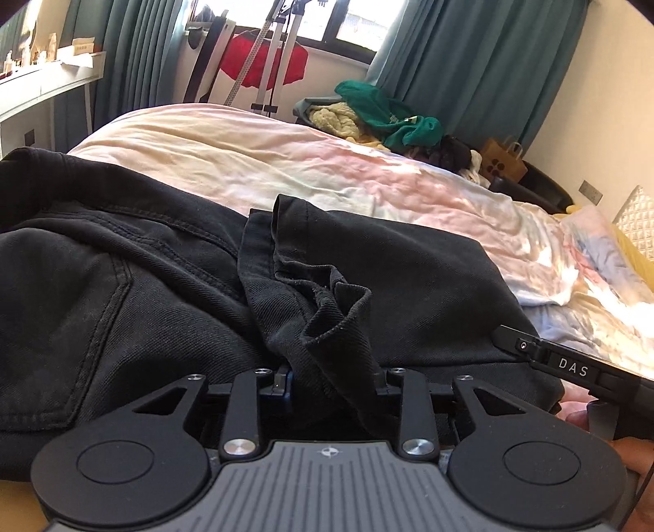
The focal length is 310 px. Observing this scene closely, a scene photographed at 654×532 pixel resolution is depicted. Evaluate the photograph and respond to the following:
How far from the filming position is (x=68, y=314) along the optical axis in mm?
118

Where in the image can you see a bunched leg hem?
(327,311)

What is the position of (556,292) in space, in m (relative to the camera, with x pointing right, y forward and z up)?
(0.478, 0.516, -0.012)

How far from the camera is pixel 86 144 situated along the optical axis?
0.33 metres

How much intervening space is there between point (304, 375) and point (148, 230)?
15.3cm

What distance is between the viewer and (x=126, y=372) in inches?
4.49

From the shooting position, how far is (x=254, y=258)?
0.20 m

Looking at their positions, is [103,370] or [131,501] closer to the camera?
[131,501]

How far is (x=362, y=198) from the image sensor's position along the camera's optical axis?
0.46 meters

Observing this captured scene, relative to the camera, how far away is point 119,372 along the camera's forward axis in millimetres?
113

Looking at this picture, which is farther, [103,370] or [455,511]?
[103,370]

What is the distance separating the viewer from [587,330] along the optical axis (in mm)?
463

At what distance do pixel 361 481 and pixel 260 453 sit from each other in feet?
0.08

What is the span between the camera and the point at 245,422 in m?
0.07

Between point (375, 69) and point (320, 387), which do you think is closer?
point (320, 387)

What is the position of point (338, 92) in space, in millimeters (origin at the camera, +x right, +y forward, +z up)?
(41, 1324, 984)

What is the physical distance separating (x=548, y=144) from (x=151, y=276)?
7.908 ft

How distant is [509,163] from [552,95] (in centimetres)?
80.1
